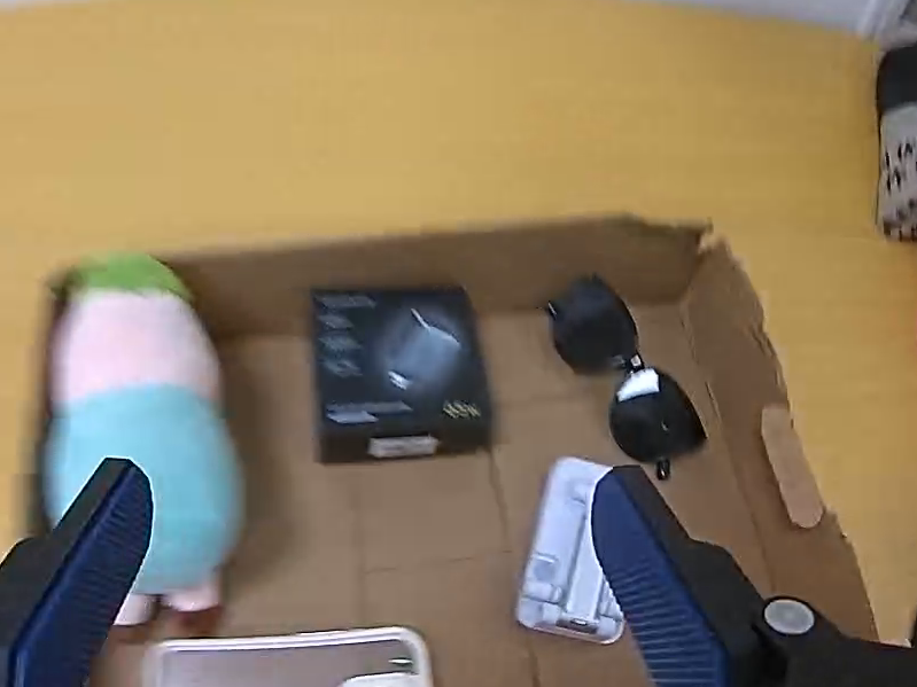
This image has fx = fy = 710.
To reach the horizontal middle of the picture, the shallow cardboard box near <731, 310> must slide left.
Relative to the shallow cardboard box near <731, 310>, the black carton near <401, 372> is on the left in the image.
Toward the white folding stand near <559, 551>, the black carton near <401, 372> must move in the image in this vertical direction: down.
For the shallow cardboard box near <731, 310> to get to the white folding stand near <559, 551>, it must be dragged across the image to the left.
